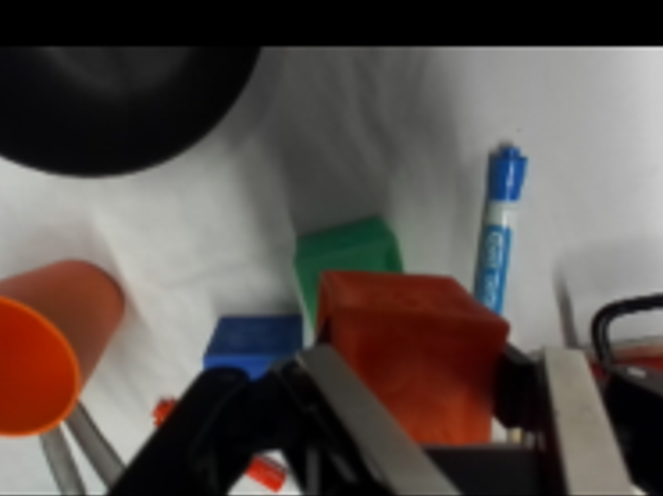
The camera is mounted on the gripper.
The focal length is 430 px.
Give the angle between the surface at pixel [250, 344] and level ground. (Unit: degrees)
88 deg
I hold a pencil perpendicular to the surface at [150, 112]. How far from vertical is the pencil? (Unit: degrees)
50 deg
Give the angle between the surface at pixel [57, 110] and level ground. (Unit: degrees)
60 deg
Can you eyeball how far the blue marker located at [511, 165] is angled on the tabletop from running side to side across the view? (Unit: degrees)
87 deg
